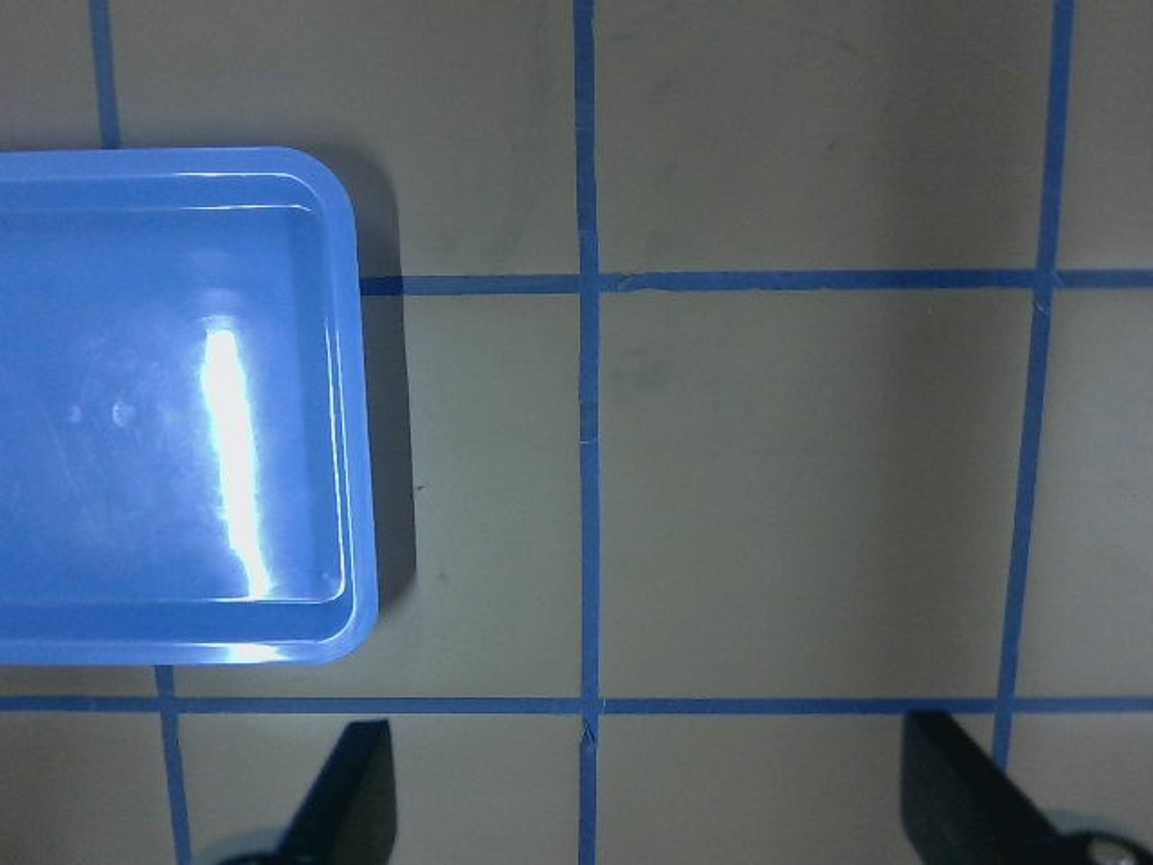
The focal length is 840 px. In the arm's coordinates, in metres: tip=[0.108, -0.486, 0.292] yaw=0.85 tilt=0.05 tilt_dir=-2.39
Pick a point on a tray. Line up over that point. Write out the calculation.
Tray: at (186, 491)
Where the gripper would land: (633, 479)
Error right in the picture ≈ -0.247 m
Error up in the picture ≈ -0.001 m
Picture right, in the arm's axes = (cos(yaw), sin(yaw)) = (cos(0.85), sin(0.85)) = (0.660, 0.751)
Picture up, in the arm's axes = (-sin(yaw), cos(yaw)) = (-0.751, 0.660)
Move = error right × picture right + error up × picture up = -0.247 × (0.660, 0.751) + (-0.001) × (-0.751, 0.660) = (-0.162, -0.186) m
New position = tip + move = (0.108, -0.486) + (-0.162, -0.186) = (-0.054, -0.672) m
Length of the move = √((-0.162)² + (-0.186)²) = 0.247 m
Lined up already (within 0.02 m)? 0.247 ≥ 0.02, so no
